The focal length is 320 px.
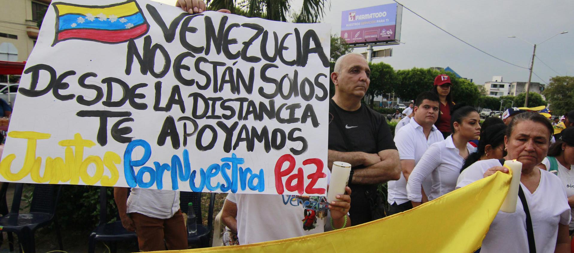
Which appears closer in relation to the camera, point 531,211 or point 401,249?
point 401,249

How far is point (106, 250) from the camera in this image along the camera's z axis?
3.61 metres

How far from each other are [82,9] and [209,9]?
14.6ft

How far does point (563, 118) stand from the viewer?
1443 centimetres

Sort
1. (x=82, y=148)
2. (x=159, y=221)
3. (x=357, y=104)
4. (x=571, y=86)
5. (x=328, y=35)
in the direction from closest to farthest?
(x=82, y=148) < (x=328, y=35) < (x=357, y=104) < (x=159, y=221) < (x=571, y=86)

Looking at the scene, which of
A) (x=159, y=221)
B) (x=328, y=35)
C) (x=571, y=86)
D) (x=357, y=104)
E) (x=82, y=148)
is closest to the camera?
(x=82, y=148)

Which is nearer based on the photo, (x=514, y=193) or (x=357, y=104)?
(x=514, y=193)

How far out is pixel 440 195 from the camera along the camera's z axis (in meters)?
2.57

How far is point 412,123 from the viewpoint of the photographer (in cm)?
322

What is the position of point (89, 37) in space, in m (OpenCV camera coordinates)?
(-0.91, -0.41, 1.46)

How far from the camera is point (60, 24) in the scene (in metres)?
1.44

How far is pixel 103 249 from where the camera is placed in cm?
366

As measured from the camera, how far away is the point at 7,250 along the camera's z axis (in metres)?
3.55

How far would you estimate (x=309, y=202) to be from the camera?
1.74 metres

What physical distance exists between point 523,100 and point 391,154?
8677 centimetres

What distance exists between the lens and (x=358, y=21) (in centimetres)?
4753

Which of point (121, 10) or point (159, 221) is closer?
point (121, 10)

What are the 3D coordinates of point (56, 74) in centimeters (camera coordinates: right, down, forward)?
(-100, -23, 137)

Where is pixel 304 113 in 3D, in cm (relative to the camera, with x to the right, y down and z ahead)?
(9, -7, 156)

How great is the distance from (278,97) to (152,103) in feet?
1.94

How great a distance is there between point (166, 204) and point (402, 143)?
87.5 inches

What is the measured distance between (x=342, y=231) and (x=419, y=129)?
89.1 inches

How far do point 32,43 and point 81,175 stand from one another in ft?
110
